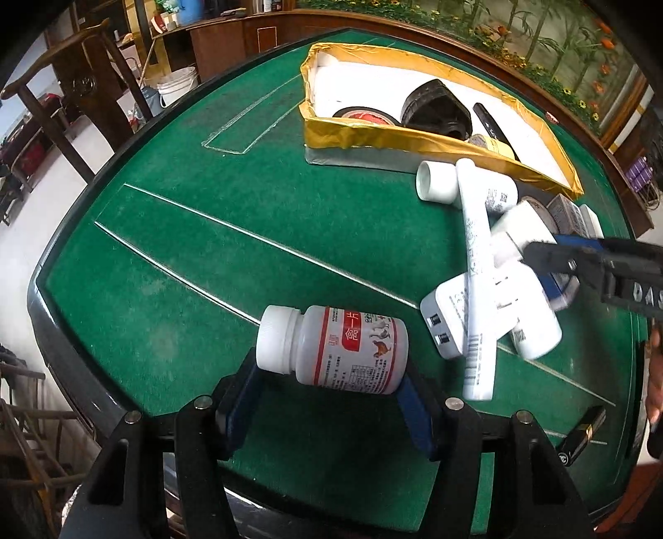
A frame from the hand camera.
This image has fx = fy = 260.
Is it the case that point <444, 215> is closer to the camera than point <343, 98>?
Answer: yes
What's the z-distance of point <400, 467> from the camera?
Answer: ~105 millimeters
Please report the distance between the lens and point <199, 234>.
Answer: ~147 millimeters
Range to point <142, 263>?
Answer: ~137 millimeters
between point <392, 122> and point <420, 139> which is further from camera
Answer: point <392, 122>
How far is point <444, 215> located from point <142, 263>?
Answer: ~214 millimeters
